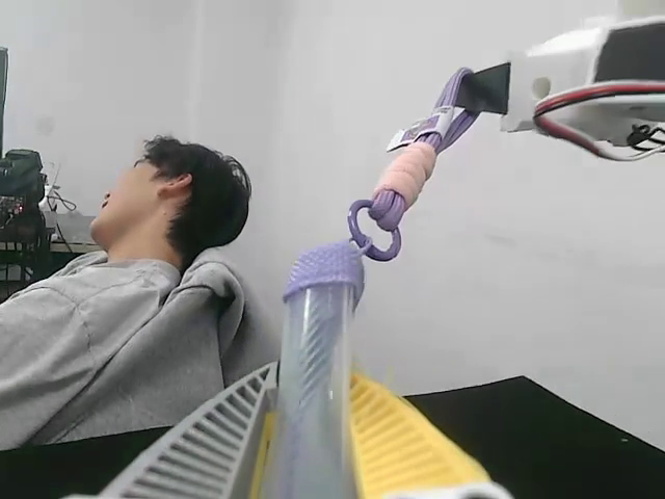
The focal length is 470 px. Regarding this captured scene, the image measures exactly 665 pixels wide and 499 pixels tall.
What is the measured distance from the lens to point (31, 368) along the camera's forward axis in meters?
0.488

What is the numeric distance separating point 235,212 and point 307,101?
26.84 inches

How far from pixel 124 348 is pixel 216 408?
0.434m

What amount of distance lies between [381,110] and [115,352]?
2.635 feet

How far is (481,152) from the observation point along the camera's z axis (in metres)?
0.865

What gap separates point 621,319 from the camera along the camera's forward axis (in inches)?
27.09

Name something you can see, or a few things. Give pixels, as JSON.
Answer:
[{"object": "small white label", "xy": [416, 129]}]

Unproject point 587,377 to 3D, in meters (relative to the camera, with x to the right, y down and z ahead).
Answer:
(0.404, 0.201, 0.721)

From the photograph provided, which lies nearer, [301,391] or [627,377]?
[301,391]

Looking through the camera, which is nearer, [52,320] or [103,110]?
[52,320]

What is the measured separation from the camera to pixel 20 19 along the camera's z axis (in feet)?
5.592

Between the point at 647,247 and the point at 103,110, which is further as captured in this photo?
the point at 103,110

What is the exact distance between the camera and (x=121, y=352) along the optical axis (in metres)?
0.514

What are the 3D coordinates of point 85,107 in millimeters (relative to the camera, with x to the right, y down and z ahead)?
(-903, -527, 1811)

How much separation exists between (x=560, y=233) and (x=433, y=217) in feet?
0.823

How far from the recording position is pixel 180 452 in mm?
110

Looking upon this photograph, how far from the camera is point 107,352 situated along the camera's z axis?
510mm

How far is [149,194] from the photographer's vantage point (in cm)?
68.8
